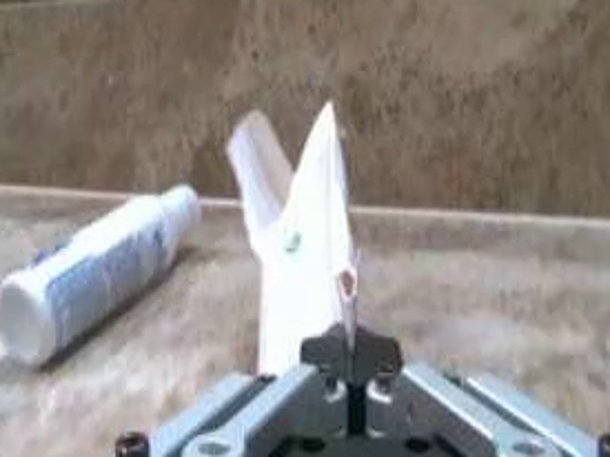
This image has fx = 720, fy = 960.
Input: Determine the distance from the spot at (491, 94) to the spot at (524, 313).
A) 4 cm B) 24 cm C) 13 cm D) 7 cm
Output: C) 13 cm
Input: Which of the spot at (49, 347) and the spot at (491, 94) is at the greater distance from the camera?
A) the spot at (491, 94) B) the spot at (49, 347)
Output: A) the spot at (491, 94)
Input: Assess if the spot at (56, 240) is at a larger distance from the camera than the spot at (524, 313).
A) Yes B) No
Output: A) Yes
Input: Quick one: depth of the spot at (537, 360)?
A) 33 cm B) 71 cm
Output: A) 33 cm
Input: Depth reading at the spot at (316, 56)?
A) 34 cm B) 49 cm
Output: B) 49 cm
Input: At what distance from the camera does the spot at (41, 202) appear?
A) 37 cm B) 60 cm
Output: B) 60 cm
